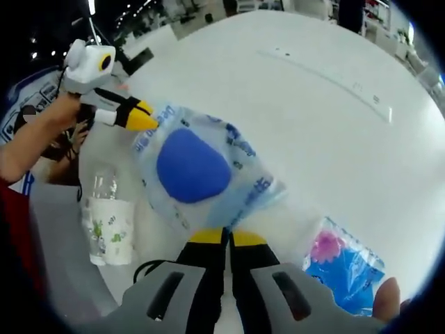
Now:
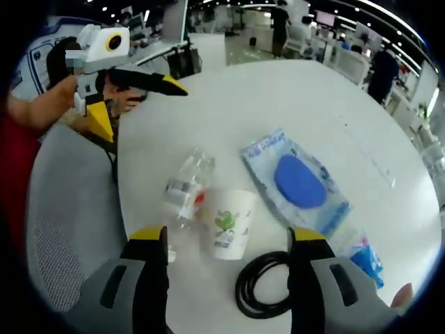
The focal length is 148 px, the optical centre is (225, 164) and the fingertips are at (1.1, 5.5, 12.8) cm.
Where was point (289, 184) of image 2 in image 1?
[171, 172]
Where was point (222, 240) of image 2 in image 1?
[100, 246]
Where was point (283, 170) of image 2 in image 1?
[165, 155]
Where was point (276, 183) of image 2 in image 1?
[158, 176]
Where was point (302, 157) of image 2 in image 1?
[196, 124]
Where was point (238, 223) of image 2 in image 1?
[104, 230]
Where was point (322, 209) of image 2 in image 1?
[220, 199]
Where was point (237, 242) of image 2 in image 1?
[111, 248]
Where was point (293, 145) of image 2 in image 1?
[183, 113]
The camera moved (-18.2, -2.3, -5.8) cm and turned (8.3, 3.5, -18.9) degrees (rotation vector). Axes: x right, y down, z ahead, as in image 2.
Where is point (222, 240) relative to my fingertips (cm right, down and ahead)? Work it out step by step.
Match in image 1: (100, 246)
Lens distortion: too large to triangulate
Depth by eye ≈ 14.4 cm
Right of the camera ≈ -0.3 cm
Down from the camera ≈ 8.2 cm
Offset = (right, down, depth) - fingertips = (-0.3, 8.2, 14.4) - (1.1, 5.5, 12.8) = (-1.4, 2.7, 1.6) cm
Between the fingers? no
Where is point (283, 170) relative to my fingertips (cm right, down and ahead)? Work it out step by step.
Match in image 1: (165, 155)
Lens distortion: small
Corrected for the turn = (165, 155) rotated by (-8.3, -3.5, 18.9) degrees = (158, 155)
Parallax in x = 158 - 283 = -125 px
Pixels from centre = 158 - 225 = -67 px
Depth = (focal length × move right - pixels from centre × move ahead) / parallax = (148 × (-18.2) - (-67) × (-5.8)) / (-125) = (-2693.6 - 388.6) / (-125) = -3082.2 / (-125) = 24.7 cm
Right of the camera ≈ 10.1 cm
Down from the camera ≈ 1.0 cm
Offset = (right, down, depth) - fingertips = (10.1, 1.0, 24.7) - (1.1, 5.5, 12.8) = (9.0, -4.5, 11.9) cm
Between the fingers? no
